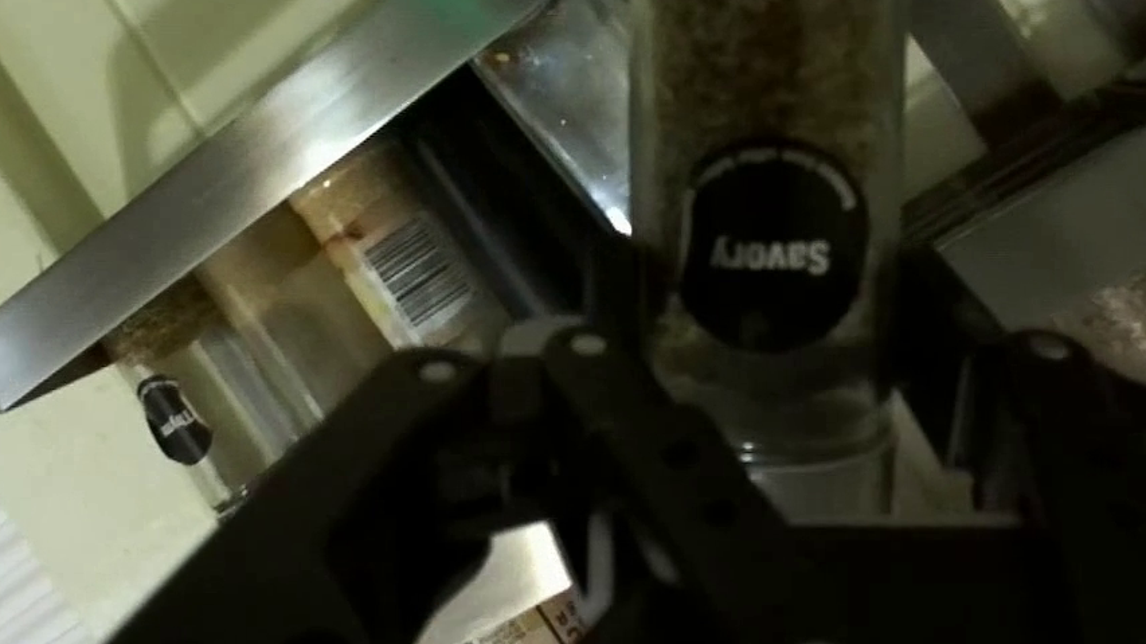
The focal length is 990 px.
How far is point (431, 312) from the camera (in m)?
0.292
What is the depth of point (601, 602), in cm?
10.4
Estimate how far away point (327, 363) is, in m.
0.310
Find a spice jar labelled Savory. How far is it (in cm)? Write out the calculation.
Pixel: (767, 32)
Edge pixels: (633, 203), (899, 203)
Apparent size = 899 - 633 = 266 px
Actual size ≈ 3.9 cm
Distance = focal length × actual size / apparent size = 990 × 3.9 / 266 = 14.5 cm
